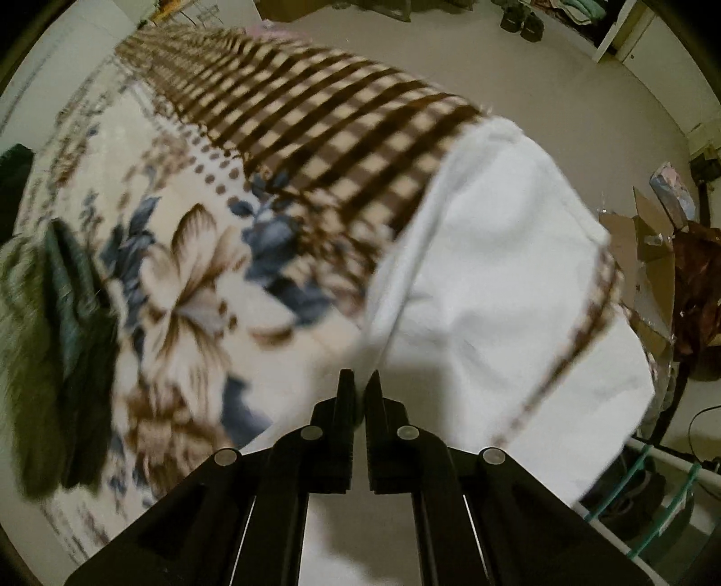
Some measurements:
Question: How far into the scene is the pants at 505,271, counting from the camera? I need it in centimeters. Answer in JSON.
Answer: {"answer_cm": 11}

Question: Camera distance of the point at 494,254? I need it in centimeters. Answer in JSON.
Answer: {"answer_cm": 11}

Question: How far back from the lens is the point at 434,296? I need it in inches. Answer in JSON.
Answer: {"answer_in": 5}

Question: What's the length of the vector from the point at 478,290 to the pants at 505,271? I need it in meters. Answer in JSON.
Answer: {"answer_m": 0.02}

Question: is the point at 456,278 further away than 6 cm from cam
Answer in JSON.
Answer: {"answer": true}

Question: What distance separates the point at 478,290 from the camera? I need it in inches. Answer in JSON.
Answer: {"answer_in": 4}

